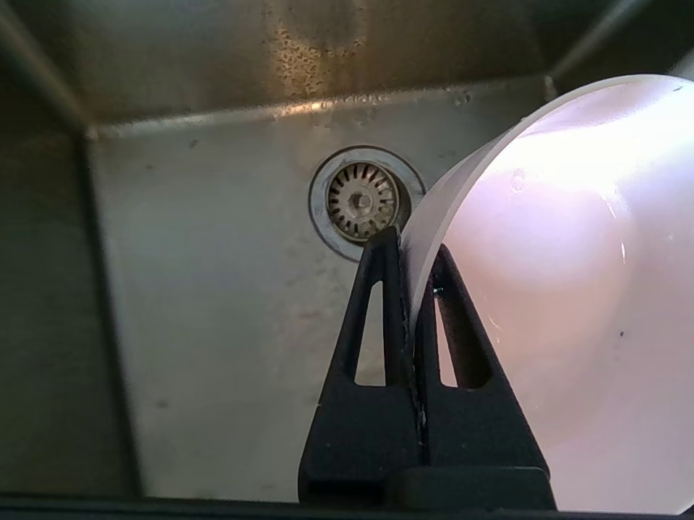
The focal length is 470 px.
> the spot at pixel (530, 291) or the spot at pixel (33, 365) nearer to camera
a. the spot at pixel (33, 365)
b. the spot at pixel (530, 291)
b. the spot at pixel (530, 291)
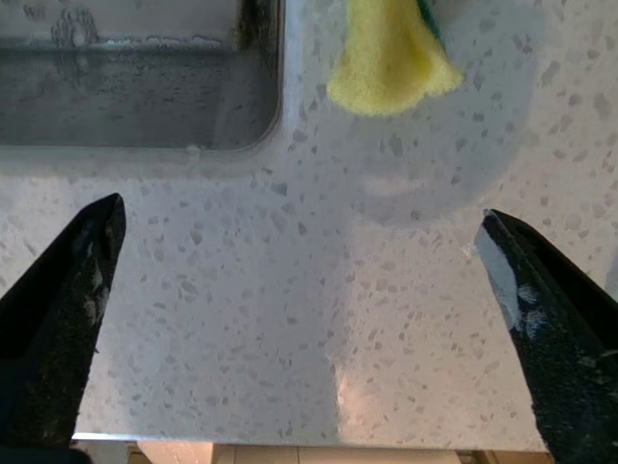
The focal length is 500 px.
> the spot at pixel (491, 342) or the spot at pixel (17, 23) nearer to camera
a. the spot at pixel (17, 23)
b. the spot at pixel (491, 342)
b. the spot at pixel (491, 342)
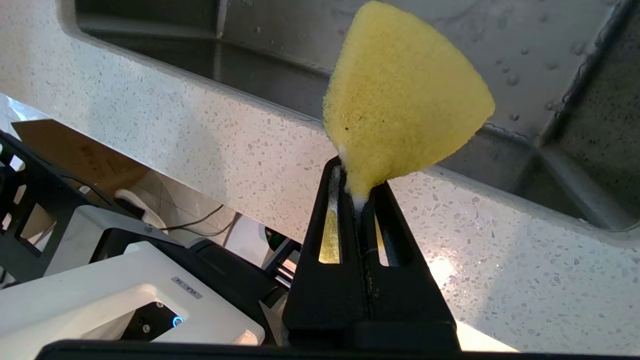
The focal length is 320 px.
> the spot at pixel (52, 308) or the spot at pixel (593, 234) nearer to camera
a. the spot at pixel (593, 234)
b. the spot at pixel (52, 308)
a. the spot at pixel (593, 234)
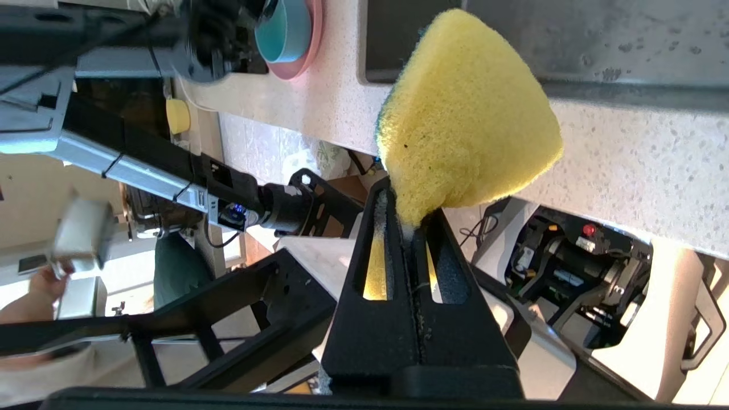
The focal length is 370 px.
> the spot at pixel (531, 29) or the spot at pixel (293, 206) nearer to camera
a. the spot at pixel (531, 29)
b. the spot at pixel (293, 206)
a. the spot at pixel (531, 29)
